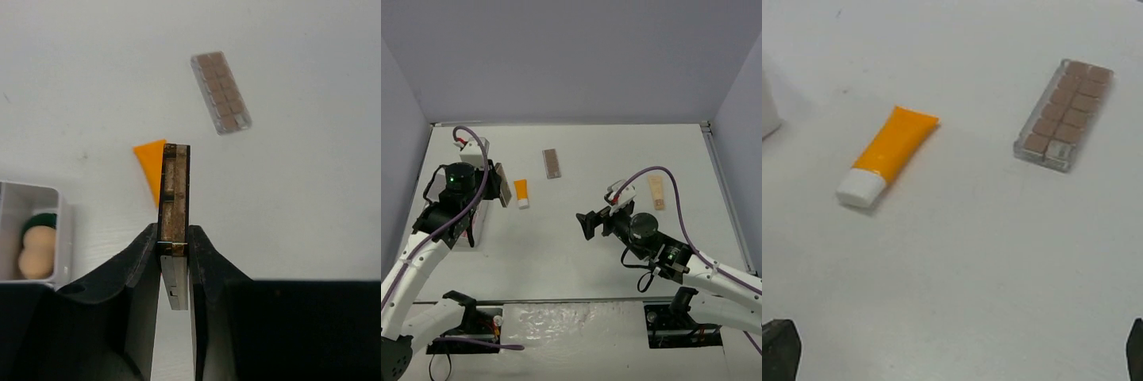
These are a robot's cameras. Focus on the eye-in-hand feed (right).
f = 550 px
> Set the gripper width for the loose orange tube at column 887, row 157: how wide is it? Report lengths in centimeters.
Width-wise, the loose orange tube at column 887, row 157 comes in at 3.6 cm.
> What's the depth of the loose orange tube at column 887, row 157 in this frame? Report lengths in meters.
The distance from the camera to the loose orange tube at column 887, row 157 is 0.460 m.
